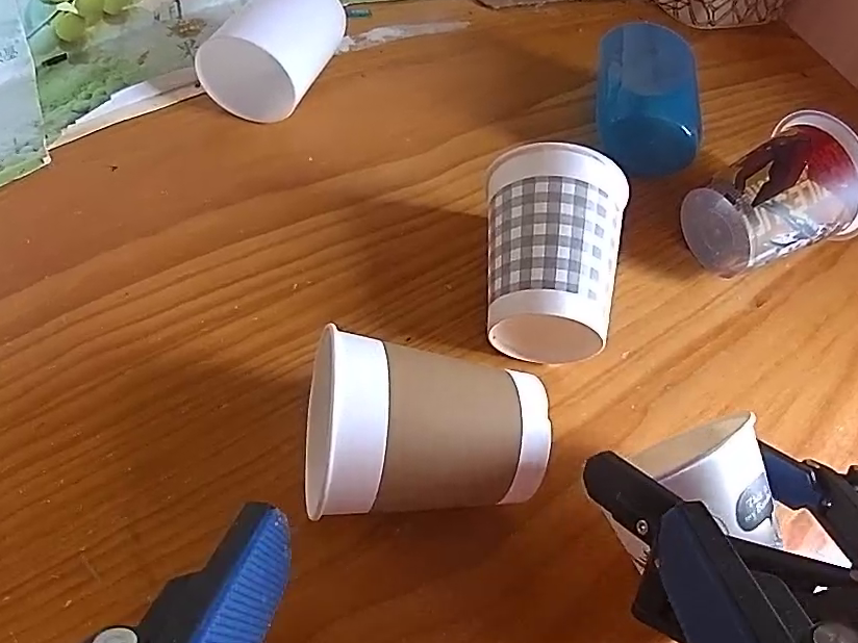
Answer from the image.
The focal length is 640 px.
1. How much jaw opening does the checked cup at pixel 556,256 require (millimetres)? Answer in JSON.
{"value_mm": 59}
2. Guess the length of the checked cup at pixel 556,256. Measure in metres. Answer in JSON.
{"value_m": 0.102}
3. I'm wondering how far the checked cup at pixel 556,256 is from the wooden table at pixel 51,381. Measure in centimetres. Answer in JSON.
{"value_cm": 23.5}
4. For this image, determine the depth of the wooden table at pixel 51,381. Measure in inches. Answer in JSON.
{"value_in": 9.8}
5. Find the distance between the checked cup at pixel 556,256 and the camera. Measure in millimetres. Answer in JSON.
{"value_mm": 267}
